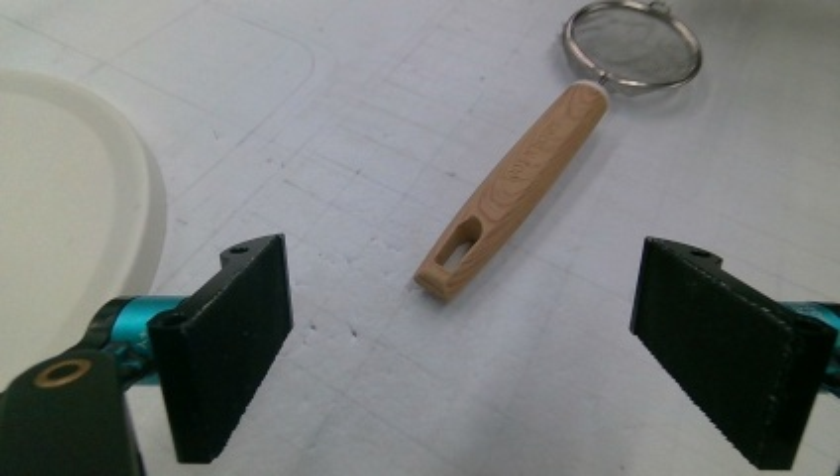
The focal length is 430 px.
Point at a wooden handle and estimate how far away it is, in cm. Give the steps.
Location: (506, 197)
Endpoints: (491, 170), (534, 205)
Size in the image = √((534 − 491)² + (205 − 170)²) = 55 px
True size ≈ 2.1 cm
Distance from the camera = focal length × true size / size in the image = 430 × 2.1 / 55 = 16.4 cm
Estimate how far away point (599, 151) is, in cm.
19.8
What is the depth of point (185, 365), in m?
0.066
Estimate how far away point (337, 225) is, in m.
0.171
